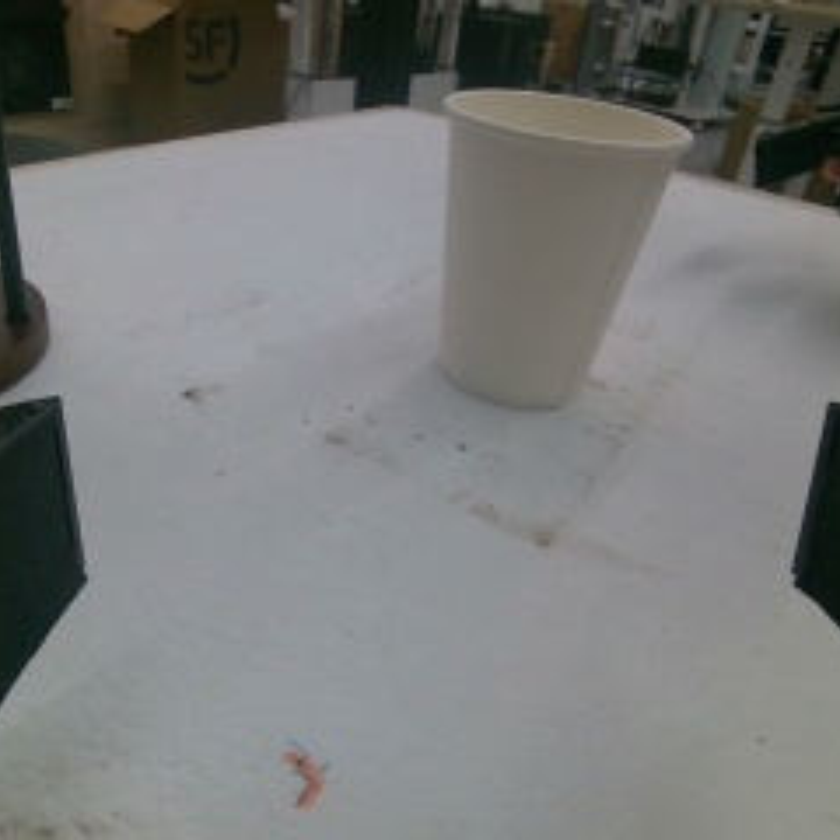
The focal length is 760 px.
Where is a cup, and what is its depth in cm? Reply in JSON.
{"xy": [561, 159], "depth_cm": 20.8}
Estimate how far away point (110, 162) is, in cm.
45.3
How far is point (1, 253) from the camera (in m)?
0.242
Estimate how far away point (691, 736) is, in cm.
15.5
